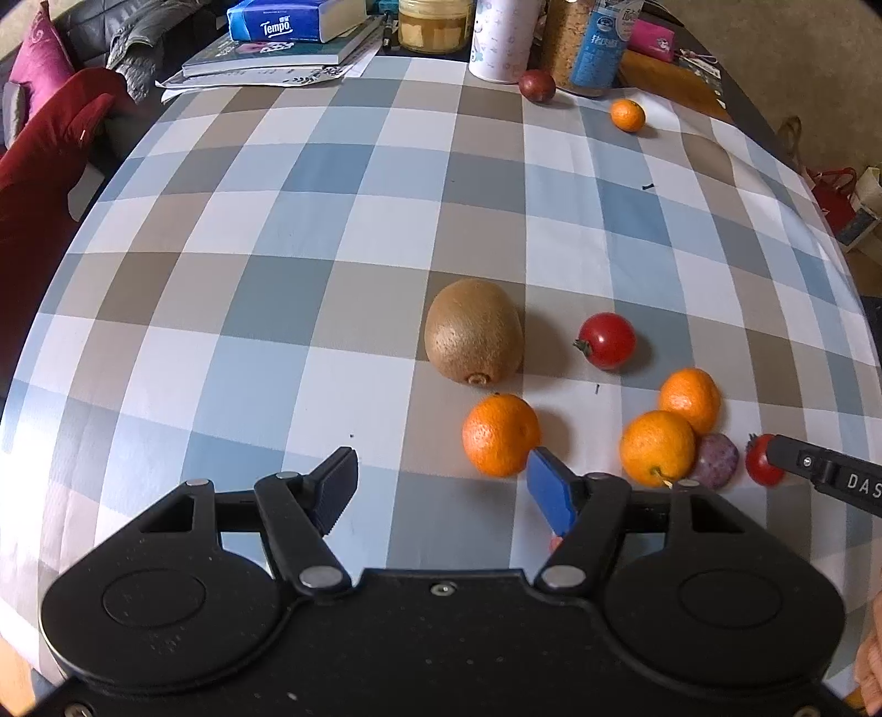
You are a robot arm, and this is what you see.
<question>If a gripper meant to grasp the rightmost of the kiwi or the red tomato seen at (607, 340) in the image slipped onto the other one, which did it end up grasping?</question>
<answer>the kiwi</answer>
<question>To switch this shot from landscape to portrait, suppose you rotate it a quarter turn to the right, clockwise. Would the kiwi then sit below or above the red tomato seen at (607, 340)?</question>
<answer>above</answer>
